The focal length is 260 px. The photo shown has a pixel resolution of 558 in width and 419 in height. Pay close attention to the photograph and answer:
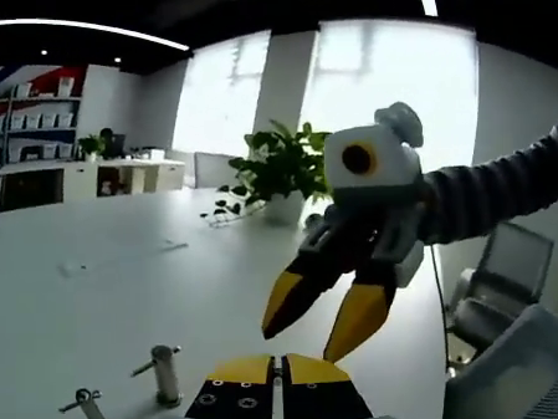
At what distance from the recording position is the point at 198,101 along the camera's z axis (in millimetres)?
3867

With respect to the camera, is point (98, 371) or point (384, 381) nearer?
point (98, 371)

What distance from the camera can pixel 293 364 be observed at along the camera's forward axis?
0.303 ft

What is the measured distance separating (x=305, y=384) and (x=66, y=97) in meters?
5.438

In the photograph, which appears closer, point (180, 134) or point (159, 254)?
point (159, 254)

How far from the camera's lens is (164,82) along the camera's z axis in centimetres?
438.8

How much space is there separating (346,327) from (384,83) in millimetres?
2750

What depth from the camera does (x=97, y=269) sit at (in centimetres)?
38.9

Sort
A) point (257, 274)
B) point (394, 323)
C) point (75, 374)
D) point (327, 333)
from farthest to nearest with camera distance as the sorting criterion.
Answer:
point (257, 274), point (394, 323), point (327, 333), point (75, 374)

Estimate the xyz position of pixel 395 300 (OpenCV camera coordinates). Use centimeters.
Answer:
(24.0, 17.8, 47.6)

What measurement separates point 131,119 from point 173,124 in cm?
139.3

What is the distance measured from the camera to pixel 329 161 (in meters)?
0.207

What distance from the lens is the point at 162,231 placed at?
0.638 m

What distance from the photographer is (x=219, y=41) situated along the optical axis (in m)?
3.522

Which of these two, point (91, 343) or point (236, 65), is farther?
point (236, 65)

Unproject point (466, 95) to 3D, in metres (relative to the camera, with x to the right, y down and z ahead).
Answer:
(1.759, -1.137, 1.850)

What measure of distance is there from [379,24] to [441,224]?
3045 millimetres

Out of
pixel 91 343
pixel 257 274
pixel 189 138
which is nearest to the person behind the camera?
pixel 91 343

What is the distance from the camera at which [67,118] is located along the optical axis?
11.195ft

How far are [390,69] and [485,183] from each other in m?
2.619

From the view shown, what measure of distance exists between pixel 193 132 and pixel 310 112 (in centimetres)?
208.2

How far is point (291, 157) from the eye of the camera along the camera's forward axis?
0.866m

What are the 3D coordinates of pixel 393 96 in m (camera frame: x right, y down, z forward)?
(1.120, -1.141, 2.263)
